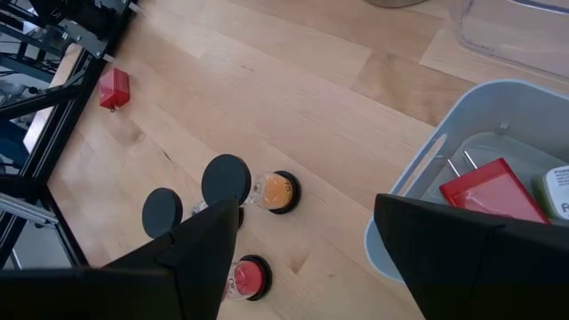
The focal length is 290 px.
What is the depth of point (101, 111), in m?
0.53
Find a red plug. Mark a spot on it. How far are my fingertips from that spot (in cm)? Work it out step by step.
Where the fingertips would meet: pixel (311, 208), depth: about 10.9 cm
Red plug: pixel (113, 85), depth: about 48.2 cm
Forward = object depth - fingertip depth = 48.2 - 10.9 = 37.3 cm
Right of the fingertips: about -29.8 cm
Down from the fingertips: about -14.3 cm
Distance = sqrt(forward^2 + right^2 + down^2) = sqrt(37.3^2 + (-29.8)^2 + (-14.3)^2) = 49.8 cm
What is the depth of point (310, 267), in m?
0.28
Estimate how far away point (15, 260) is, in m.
0.59
